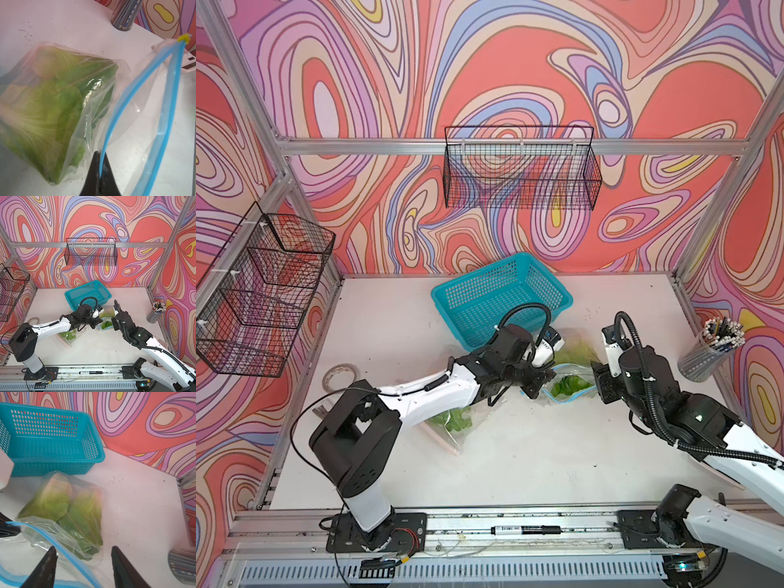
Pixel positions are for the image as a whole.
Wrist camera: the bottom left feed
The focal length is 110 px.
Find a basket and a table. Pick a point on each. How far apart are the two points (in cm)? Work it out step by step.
Basket: pixel (42, 408), depth ≈ 41.7 cm
Table: pixel (135, 502), depth ≈ 42.2 cm
Gap across the image ≈ 48.7 cm
Depth gap = 42.2 - 41.7 = 0.5 cm
Straight-line distance = √(gap across the image² + depth gap²) = √(48.7² + 0.5²) = 48.7 cm
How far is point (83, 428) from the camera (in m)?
0.49
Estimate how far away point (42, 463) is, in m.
0.32
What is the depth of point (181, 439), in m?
0.46
